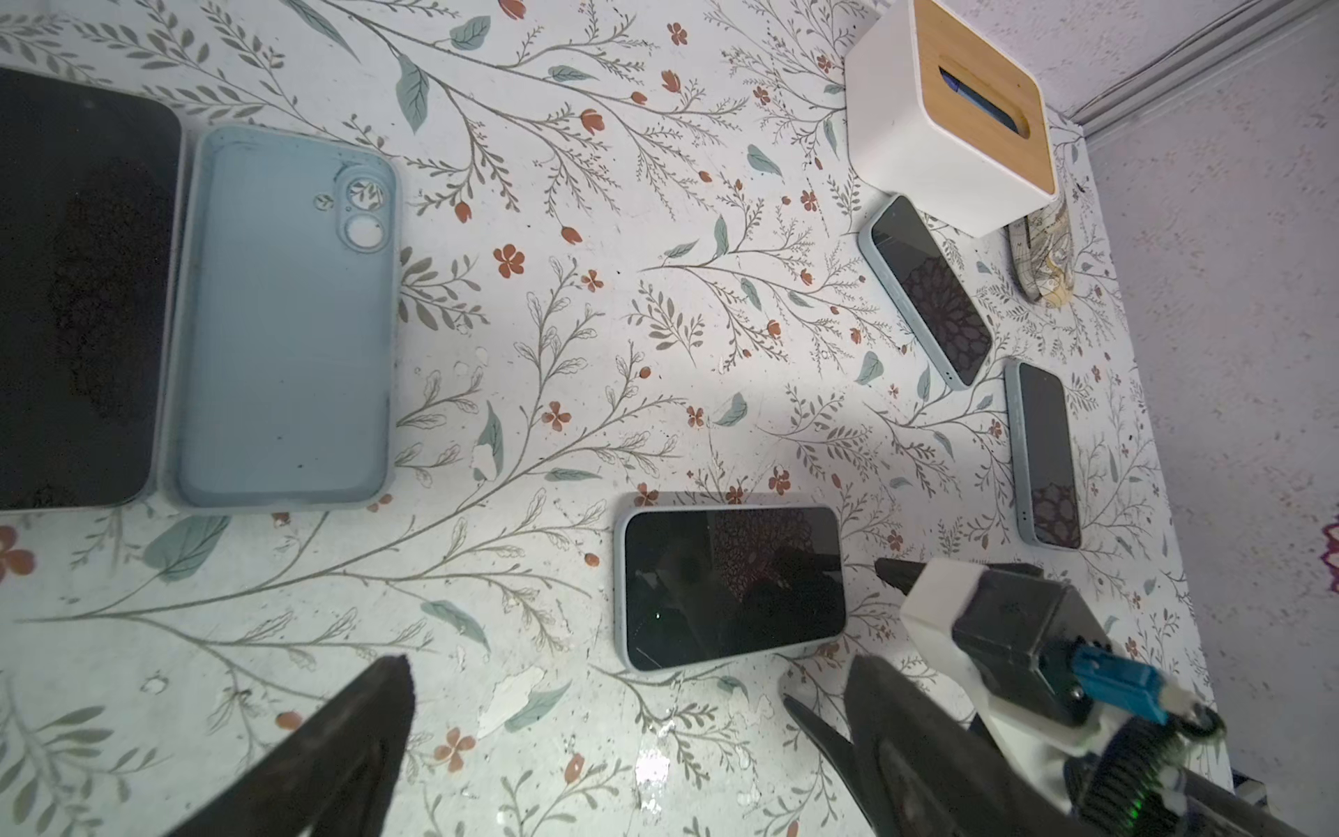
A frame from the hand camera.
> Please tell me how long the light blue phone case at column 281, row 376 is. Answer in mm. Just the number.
154
